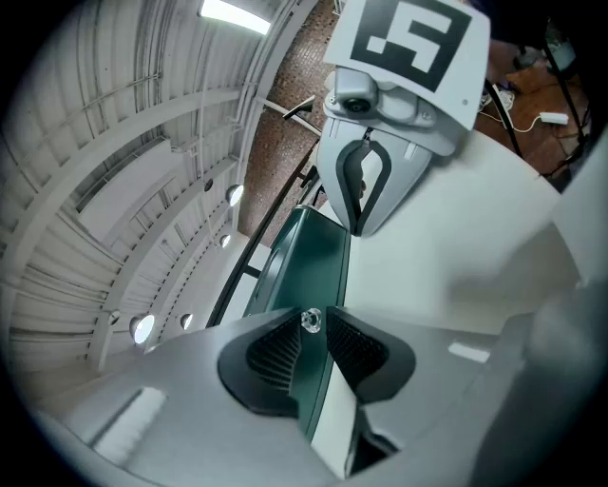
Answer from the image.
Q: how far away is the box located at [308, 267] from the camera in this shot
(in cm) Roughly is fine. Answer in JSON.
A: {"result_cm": 14}
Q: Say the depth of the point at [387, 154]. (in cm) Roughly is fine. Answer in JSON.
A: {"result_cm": 9}
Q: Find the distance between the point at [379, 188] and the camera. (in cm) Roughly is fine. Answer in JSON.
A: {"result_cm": 11}
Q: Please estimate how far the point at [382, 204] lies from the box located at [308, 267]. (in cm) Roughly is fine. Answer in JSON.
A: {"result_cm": 9}
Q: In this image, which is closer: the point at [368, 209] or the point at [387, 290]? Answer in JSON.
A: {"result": "point at [387, 290]"}
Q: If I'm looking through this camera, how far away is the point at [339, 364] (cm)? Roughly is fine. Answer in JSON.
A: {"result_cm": 9}
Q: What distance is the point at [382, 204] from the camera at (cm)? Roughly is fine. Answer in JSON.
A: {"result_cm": 12}
